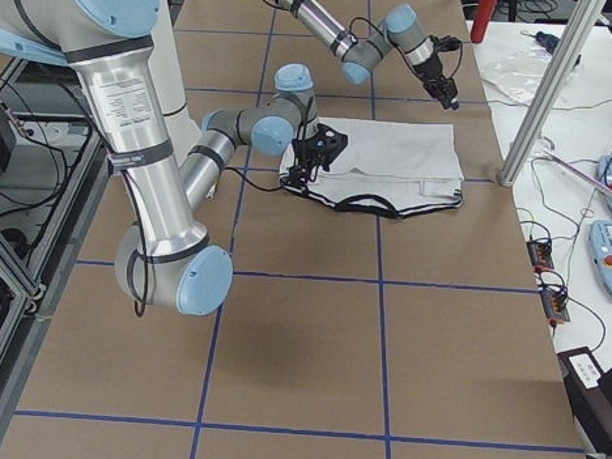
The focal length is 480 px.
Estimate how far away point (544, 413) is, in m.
1.03
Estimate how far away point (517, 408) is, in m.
1.04
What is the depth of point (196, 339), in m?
1.14
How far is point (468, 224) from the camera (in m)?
1.35
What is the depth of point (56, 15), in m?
0.57
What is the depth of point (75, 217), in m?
2.50
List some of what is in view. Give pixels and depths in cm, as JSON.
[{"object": "aluminium frame post", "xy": [591, 4], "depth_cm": 101.4}, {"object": "red cylinder bottle", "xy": [488, 1], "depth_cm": 197.0}, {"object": "clear plastic sheet", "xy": [519, 71], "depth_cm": 197.0}]
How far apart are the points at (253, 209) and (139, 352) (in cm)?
51.7
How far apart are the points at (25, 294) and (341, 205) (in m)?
1.50
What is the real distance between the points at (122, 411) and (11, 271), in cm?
128.2
